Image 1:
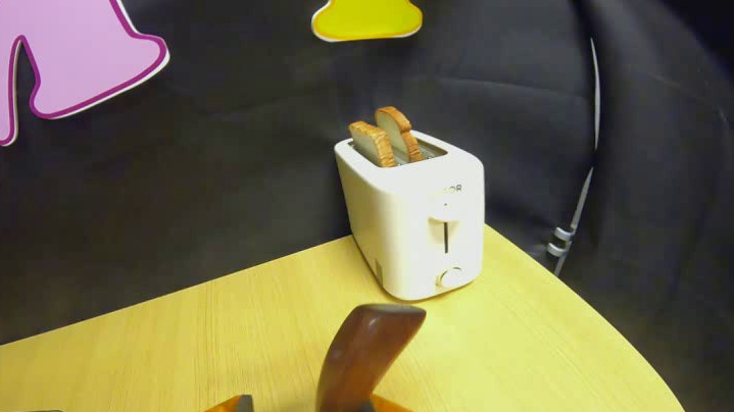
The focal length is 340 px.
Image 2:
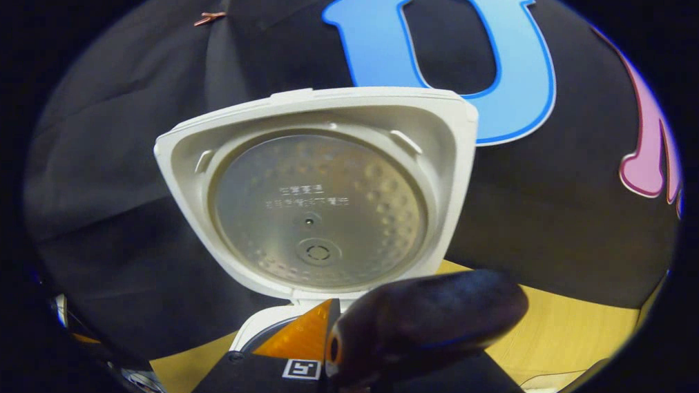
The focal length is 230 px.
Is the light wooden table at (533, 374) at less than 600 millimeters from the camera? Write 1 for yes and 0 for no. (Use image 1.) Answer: 1
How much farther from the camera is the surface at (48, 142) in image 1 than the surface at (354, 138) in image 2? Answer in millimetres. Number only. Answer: 98
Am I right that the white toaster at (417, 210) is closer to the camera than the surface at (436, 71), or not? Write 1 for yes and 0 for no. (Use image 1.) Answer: 1
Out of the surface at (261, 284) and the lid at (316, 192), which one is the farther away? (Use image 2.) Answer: surface at (261, 284)
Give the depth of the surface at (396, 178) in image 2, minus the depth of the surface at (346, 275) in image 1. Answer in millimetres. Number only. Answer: -294
